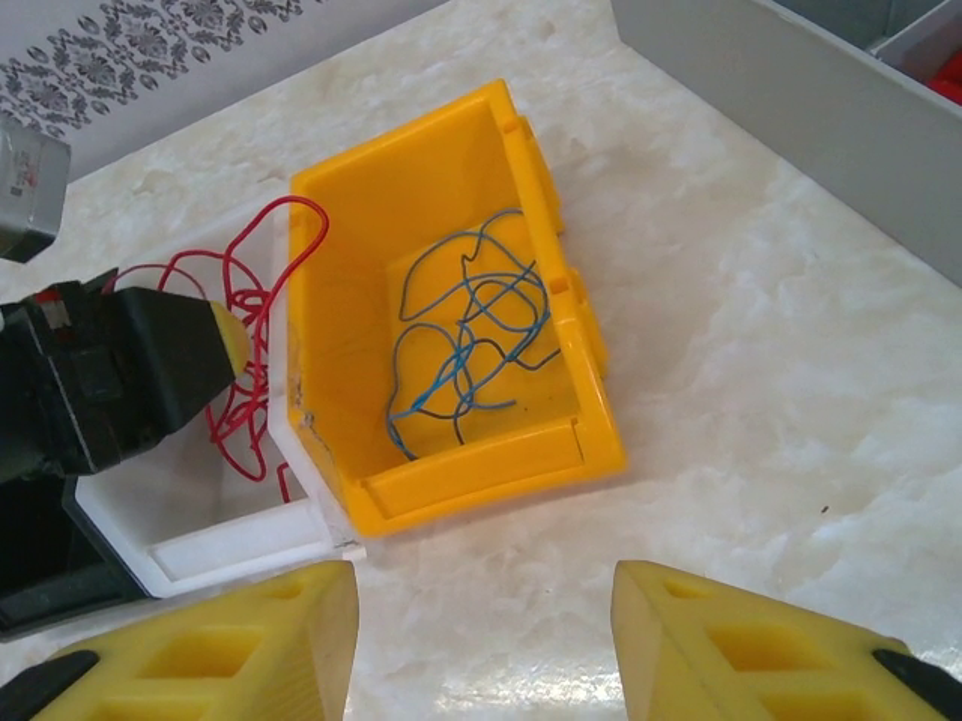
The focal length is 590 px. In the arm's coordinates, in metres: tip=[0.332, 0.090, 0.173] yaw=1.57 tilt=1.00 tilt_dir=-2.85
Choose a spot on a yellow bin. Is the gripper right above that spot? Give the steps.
Yellow bin: pixel (496, 449)
Spot straight below the gripper: (656, 638)
Error right in the image ≈ -0.046 m
Error up in the image ≈ 0.068 m
Image right, in the arm's axes = (cos(yaw), sin(yaw)) = (cos(1.57), sin(1.57)) = (0.001, 1.000)
Image up, in the arm's axes = (-sin(yaw), cos(yaw)) = (-1.000, 0.001)
Move = error right × image right + error up × image up = -0.046 × (0.001, 1.000) + 0.068 × (-1.000, 0.001) = (-0.068, -0.046) m
Goal = tip + move = (0.332, 0.090) + (-0.068, -0.046) = (0.264, 0.044) m
Length of the move = √((-0.068)² + (-0.046)²) = 0.082 m
Lined up (within 0.02 m)? 0.082 ≥ 0.02, so no
